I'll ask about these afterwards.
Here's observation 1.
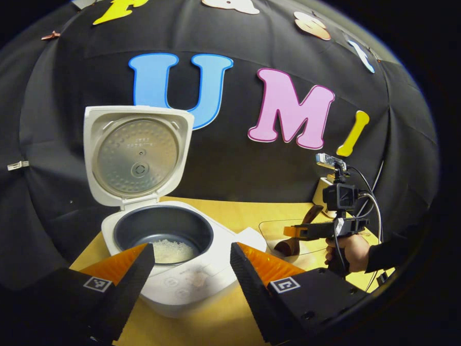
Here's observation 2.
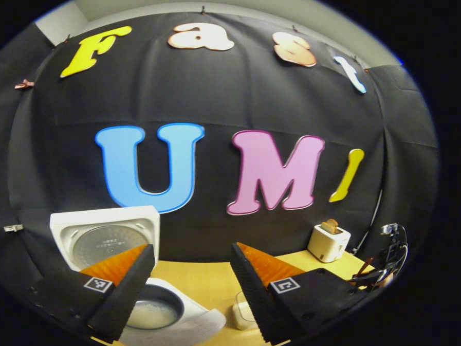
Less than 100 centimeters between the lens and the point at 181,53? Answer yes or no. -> Yes
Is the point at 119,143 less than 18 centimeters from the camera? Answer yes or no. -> No
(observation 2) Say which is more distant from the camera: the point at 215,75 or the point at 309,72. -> the point at 309,72
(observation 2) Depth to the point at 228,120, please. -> Looks like 47.6 centimeters.
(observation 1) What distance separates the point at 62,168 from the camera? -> Maybe 39.8 centimeters.
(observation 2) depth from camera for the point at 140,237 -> Estimated at 30.6 centimeters.
